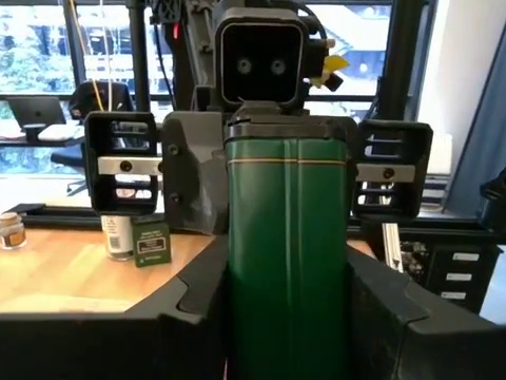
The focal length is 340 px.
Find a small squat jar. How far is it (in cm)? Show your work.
Location: (10, 225)
Edge pixels: (6, 214), (15, 248)
Apparent size = √((15 - 6)² + (248 - 214)²) = 35 px
Physical size ≈ 6.5 cm
Depth = focal length · physical size / apparent size = 340 · 6.5 / 35 = 63.1 cm
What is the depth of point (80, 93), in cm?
270.3
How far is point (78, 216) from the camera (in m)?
0.709
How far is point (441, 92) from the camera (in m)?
3.087
